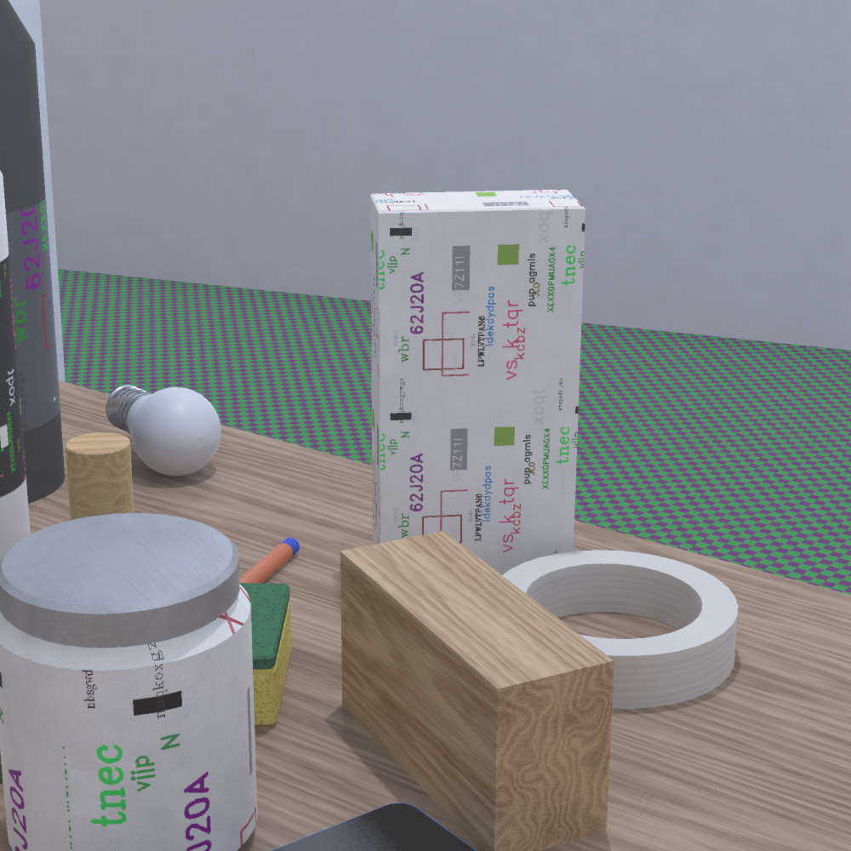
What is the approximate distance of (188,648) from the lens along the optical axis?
56.4 centimetres

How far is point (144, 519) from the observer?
2.029 ft

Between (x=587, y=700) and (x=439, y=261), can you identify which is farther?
(x=439, y=261)

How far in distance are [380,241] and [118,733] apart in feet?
0.894

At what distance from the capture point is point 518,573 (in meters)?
0.778

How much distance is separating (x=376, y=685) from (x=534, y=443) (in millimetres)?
162

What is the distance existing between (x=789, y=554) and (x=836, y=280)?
1.057 metres

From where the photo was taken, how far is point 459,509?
798 millimetres

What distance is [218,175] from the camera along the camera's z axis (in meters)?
3.788

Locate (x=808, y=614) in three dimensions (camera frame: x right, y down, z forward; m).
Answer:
(0.174, 0.086, 0.795)

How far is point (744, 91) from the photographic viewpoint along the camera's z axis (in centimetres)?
334.5

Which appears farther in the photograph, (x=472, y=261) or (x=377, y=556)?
(x=472, y=261)

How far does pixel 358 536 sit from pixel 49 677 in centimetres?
33.2

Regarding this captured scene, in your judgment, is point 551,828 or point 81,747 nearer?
point 81,747

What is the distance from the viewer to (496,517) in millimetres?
802

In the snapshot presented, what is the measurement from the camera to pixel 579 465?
282.2 cm

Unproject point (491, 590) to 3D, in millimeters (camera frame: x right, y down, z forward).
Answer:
(25, 62, 657)
